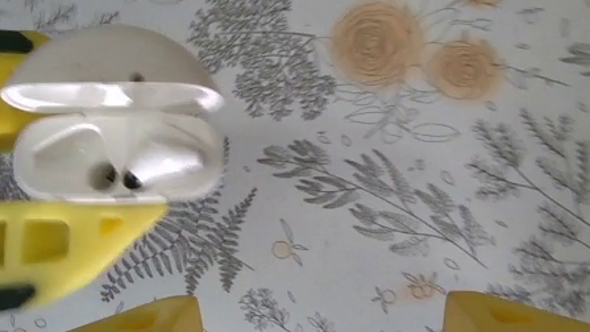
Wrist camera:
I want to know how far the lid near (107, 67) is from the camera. Looks like 110 mm.
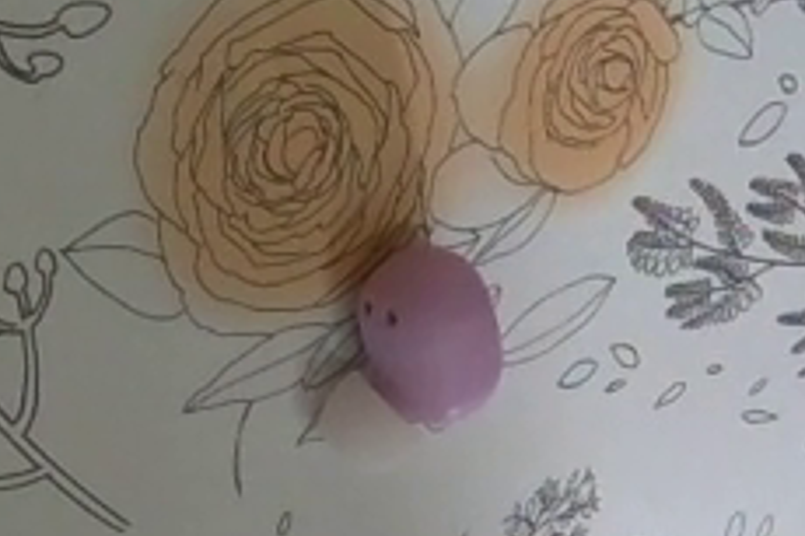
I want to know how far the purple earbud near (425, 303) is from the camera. Looks like 152 mm.
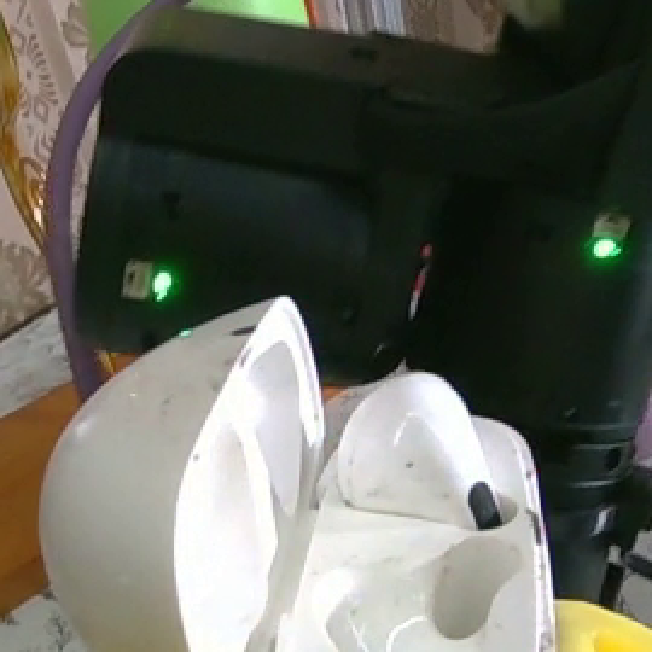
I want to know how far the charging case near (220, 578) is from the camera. Looks like 63 mm.
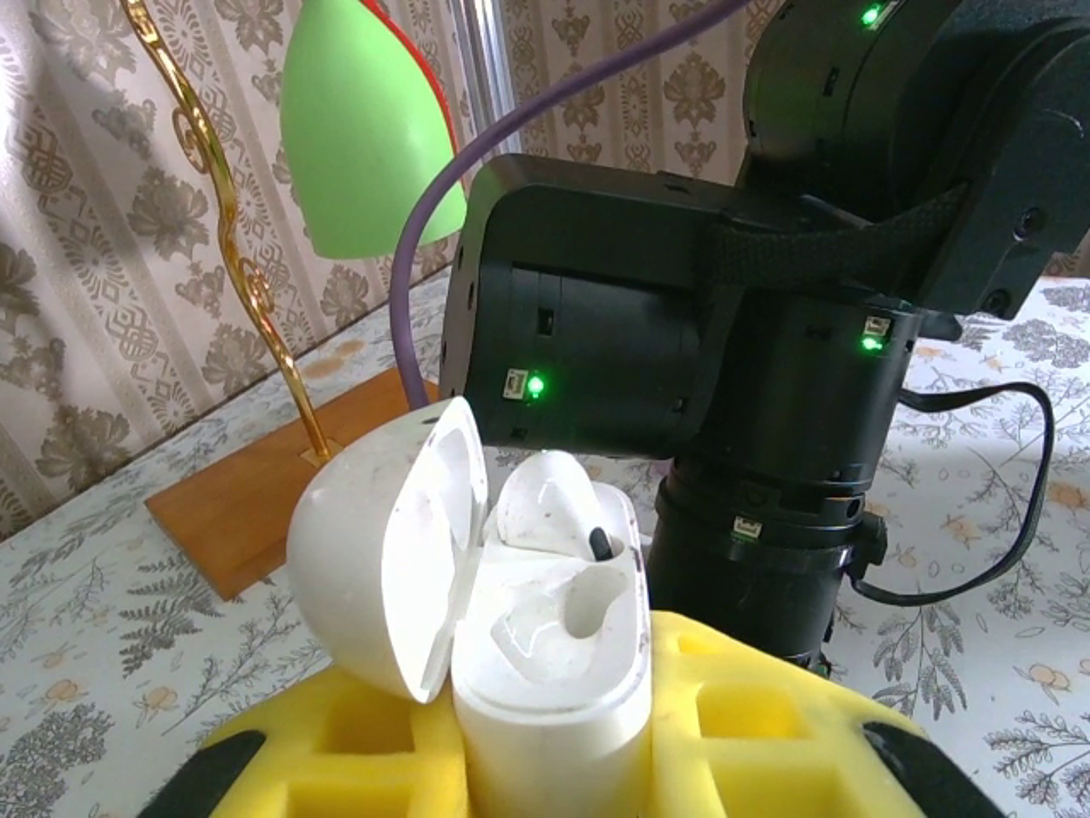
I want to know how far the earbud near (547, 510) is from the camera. Looks like 83 mm.
